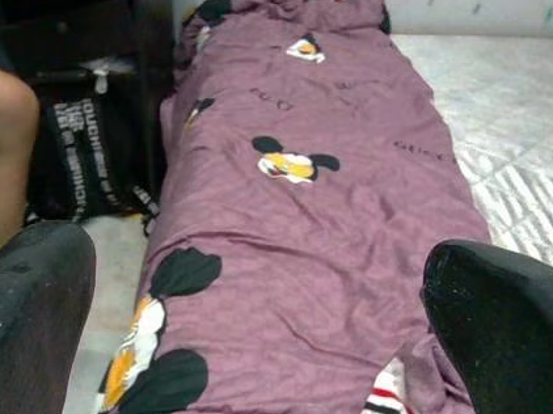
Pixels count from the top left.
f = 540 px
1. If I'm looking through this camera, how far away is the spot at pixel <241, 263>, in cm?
61.4 centimetres
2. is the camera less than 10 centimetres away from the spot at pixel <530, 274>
yes
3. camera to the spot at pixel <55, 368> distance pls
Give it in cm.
8.0 centimetres
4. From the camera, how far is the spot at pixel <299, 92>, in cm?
101.0 centimetres
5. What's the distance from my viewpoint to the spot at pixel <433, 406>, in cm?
40.6 centimetres
